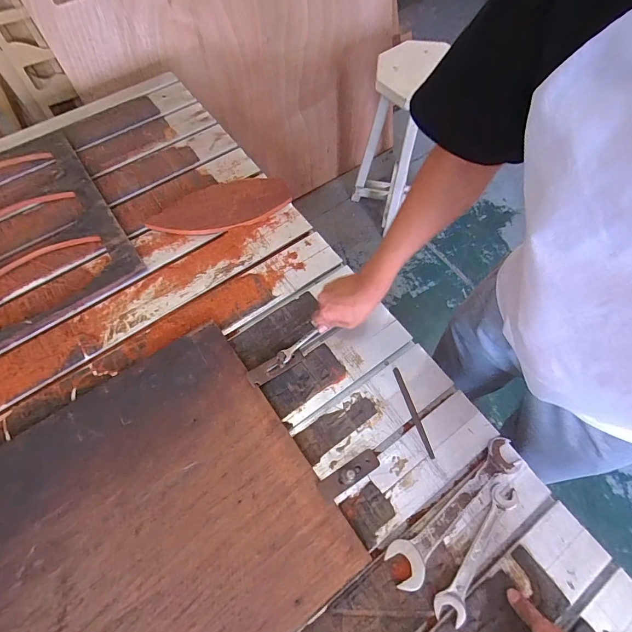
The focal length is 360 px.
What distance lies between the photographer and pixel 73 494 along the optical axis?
519 mm

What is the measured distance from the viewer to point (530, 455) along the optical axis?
27.73 inches

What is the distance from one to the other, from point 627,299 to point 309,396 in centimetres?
43.9

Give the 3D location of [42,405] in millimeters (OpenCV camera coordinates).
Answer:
(-439, 144, 585)

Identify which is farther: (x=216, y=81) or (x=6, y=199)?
(x=216, y=81)

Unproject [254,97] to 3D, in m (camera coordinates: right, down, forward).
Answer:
(-0.230, -0.816, 1.360)

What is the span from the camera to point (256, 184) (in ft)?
2.521

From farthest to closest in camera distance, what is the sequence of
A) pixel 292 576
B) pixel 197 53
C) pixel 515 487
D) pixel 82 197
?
1. pixel 197 53
2. pixel 82 197
3. pixel 515 487
4. pixel 292 576

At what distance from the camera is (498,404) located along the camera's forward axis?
134.0 cm

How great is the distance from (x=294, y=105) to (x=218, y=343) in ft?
4.084

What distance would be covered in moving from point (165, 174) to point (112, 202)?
12.8 cm

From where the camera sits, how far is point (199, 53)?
46.71 inches

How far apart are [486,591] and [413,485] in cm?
15.1

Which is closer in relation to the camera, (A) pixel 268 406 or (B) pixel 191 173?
(A) pixel 268 406

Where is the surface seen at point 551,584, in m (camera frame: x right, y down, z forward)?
(0.315, 0.360, 0.489)

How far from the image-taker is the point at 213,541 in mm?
495

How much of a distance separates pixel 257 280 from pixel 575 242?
52.6cm

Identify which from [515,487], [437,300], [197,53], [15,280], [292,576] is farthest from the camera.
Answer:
[437,300]

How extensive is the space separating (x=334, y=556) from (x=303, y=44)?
5.149ft

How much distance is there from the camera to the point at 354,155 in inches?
70.31

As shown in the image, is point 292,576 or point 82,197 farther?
point 82,197

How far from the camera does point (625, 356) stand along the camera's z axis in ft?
0.854

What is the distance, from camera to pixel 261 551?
491 millimetres
